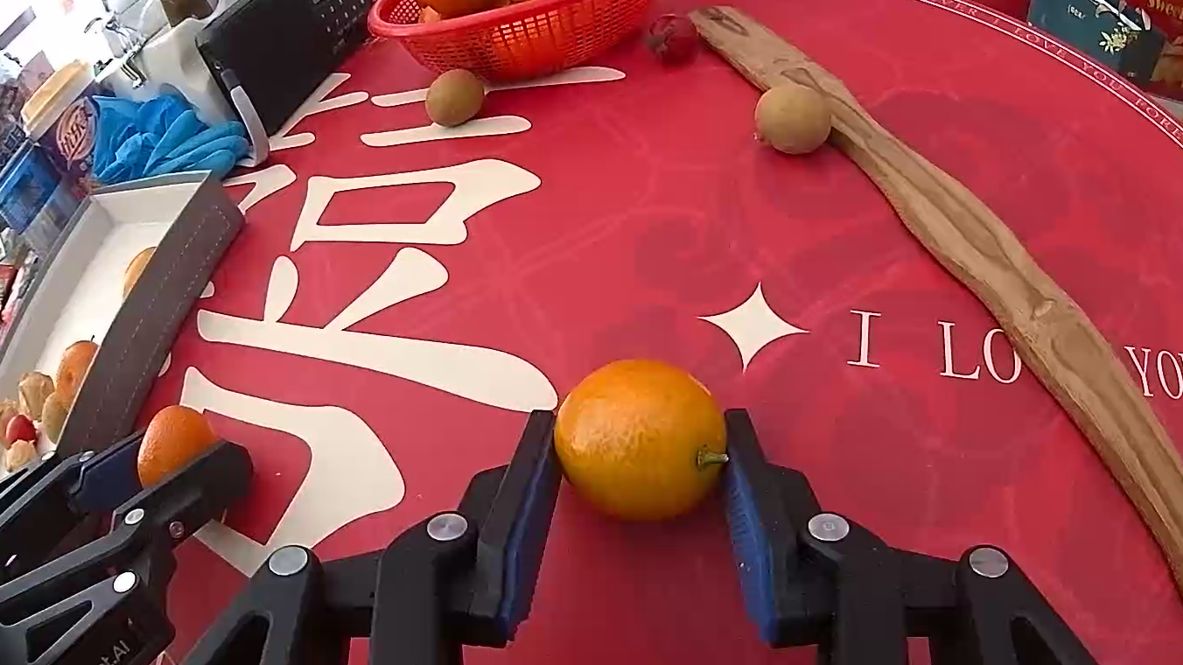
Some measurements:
If the photo were cut vertically halfway between the whole long wooden strip and the orange at (640,431), would the whole long wooden strip be on the left or right piece? -> right
If my eyes are on the orange at (640,431) and I'm where the camera is, should I glance left or right to spot the whole long wooden strip? -> right
